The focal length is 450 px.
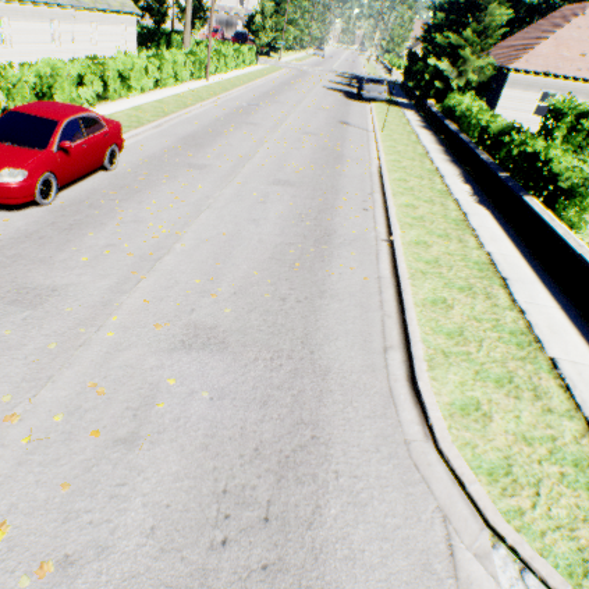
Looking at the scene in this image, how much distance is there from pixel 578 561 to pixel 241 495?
3.10 meters

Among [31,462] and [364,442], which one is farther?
[364,442]

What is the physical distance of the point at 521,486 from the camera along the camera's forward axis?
16.5ft

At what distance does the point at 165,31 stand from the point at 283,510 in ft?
233

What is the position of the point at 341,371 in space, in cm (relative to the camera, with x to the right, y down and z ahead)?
(61, 105, 625)

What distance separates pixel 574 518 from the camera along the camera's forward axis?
4818 millimetres

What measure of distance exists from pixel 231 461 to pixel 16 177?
7285 mm

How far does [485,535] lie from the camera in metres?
4.52

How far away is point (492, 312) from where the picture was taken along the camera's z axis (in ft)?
27.1

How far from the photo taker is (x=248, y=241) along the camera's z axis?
9.27 meters

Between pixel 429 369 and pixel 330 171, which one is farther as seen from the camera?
pixel 330 171

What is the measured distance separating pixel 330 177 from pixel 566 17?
92.7 ft

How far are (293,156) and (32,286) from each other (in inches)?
450

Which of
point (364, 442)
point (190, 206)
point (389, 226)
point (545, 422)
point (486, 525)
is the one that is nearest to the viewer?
point (486, 525)

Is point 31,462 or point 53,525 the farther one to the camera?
point 31,462

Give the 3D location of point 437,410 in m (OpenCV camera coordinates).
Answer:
(1.73, 1.43, 5.79)

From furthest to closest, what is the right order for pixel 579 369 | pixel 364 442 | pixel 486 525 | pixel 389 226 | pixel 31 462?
pixel 389 226
pixel 579 369
pixel 364 442
pixel 486 525
pixel 31 462

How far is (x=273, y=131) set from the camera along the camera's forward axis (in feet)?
63.5

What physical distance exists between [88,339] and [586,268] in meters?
9.15

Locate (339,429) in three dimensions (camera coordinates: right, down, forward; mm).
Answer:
(481, 1564, 5288)

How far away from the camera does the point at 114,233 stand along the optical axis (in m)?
8.52

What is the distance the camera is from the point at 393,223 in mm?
11398

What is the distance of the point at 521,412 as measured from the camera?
607 centimetres
